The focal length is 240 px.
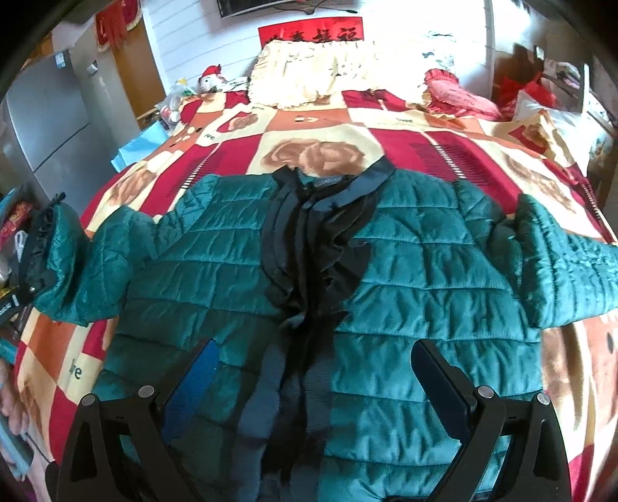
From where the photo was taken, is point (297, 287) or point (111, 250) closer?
point (297, 287)

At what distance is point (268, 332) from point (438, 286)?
151 mm

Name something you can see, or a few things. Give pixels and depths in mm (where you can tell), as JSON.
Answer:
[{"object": "grey refrigerator", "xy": [46, 124]}, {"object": "teal quilted puffer jacket", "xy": [405, 278], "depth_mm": 202}, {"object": "cream fringed pillow", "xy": [309, 73], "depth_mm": 694}, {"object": "pink cushion", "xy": [455, 97], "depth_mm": 572}, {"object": "black ruffled placket", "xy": [309, 270], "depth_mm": 207}]

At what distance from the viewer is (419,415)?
5.11 inches

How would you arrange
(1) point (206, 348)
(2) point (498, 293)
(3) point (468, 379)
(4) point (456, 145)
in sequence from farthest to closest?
(4) point (456, 145) > (2) point (498, 293) > (1) point (206, 348) > (3) point (468, 379)

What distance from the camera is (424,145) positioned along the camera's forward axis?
0.402 m

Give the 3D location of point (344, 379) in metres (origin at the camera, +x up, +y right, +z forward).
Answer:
(-0.072, 0.023, 0.153)

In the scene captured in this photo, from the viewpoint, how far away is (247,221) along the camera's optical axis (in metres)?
0.260

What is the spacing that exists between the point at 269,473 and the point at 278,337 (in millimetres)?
104

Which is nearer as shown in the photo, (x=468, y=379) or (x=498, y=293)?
(x=468, y=379)

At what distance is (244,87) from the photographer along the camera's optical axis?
2.388ft

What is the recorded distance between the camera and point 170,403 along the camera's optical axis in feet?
0.203

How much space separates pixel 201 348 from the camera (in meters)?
0.094

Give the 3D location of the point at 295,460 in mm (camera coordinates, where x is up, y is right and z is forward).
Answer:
(-122, -10, 122)

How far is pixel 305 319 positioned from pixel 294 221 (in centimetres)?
11.5

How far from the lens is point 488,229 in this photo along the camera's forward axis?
205 mm

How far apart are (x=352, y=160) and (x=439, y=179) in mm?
166

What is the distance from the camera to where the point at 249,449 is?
0.126 meters
